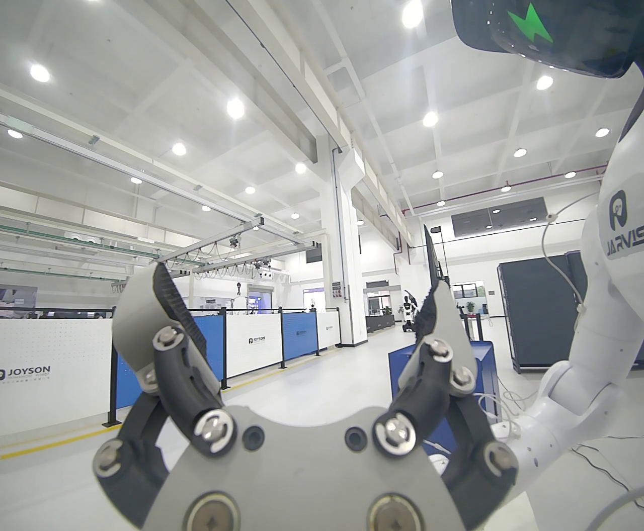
Query: Work out how far the spot at pixel [70, 326] is from the spot at pixel [318, 471]. In m, please. Roughly is fine. Format: JSON
Result: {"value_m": 3.0}
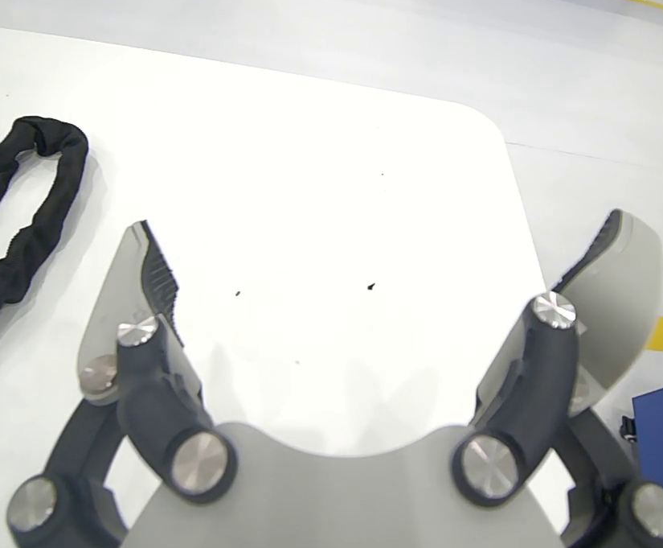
Query: Work out how far the spot at pixel [252, 238] is from the spot at pixel [301, 45]. In m, please. Roughly is fine. Format: JSON
Result: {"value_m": 1.4}
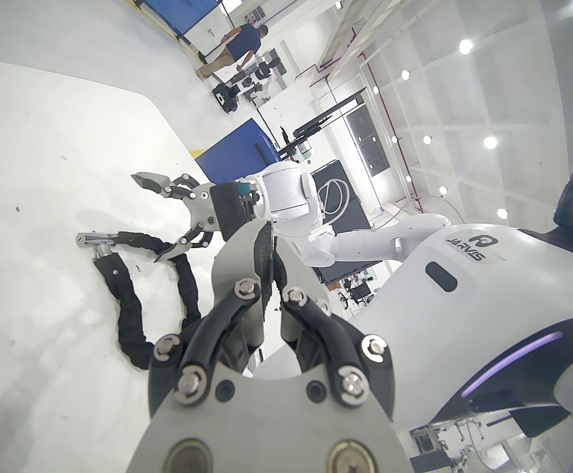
Query: Work out how far the spot at pixel [116, 55] is from the spot at pixel [111, 341]. In m, please. Roughly is fine. Format: JSON
Result: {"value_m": 2.6}
